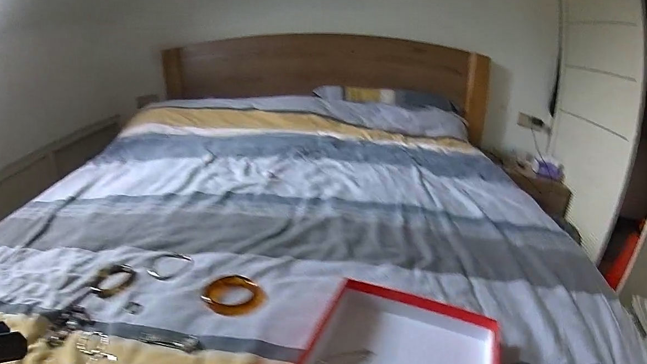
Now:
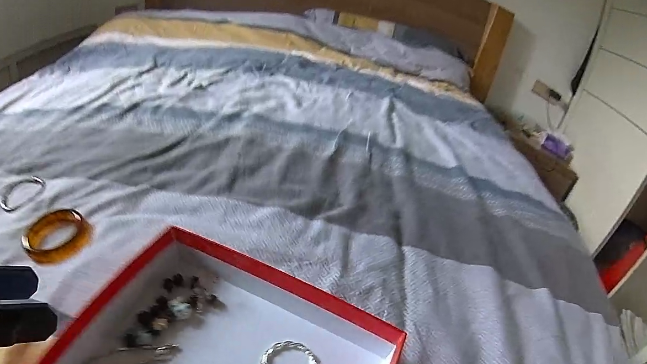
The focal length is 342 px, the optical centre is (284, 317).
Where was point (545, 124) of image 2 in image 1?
[534, 152]
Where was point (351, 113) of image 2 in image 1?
[397, 186]
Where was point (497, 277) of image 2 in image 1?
[529, 285]
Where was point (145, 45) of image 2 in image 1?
[187, 136]
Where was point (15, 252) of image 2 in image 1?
[197, 308]
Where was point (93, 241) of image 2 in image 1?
[268, 297]
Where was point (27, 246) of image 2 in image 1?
[209, 303]
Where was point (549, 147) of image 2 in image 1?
[543, 173]
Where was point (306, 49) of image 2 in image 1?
[328, 127]
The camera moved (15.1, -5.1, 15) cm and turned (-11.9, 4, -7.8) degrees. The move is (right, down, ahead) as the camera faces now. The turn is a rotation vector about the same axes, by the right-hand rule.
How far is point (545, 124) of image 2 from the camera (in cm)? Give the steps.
Match in image 1: (534, 152)
Lens distortion: too large to triangulate
Depth by eye: about 119.2 cm
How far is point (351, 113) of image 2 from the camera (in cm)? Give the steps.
Match in image 1: (397, 186)
Lens distortion: too large to triangulate
Depth by eye: about 56.1 cm
